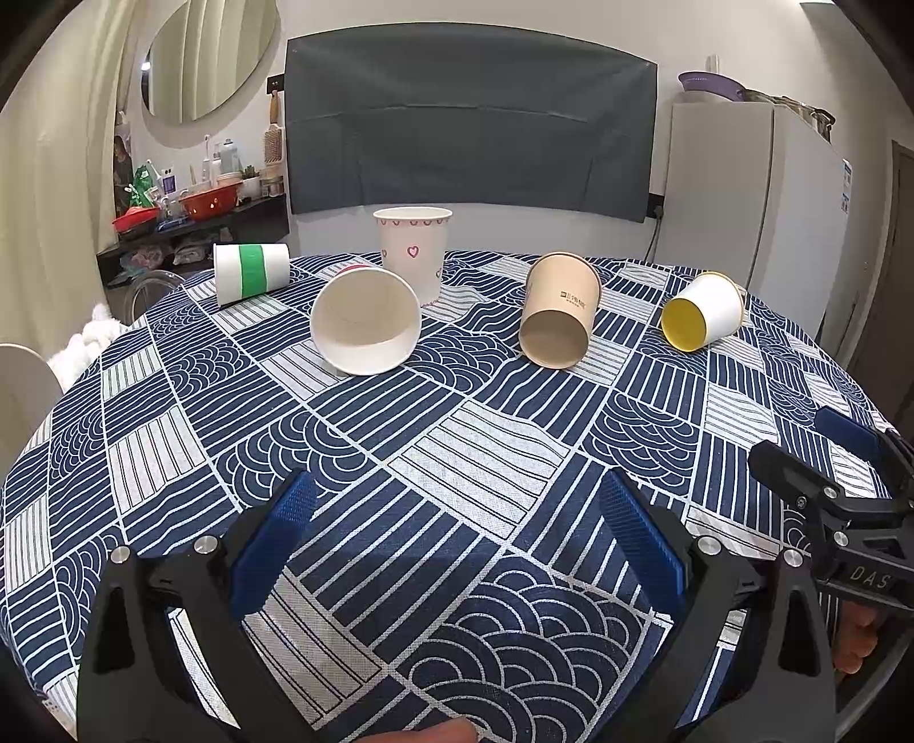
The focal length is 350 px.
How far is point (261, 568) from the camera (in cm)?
6.9
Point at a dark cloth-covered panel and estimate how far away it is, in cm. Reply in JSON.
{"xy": [468, 120], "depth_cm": 80.7}
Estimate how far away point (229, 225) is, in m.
0.670
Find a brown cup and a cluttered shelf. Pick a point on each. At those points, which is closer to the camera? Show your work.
Brown cup: at (560, 308), depth ~ 22.5 cm
Cluttered shelf: at (188, 211), depth ~ 61.2 cm
Depths: 22.5 < 61.2
Answer: brown cup
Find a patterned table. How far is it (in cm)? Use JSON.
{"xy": [457, 457], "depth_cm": 18.1}
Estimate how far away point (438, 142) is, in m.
0.842
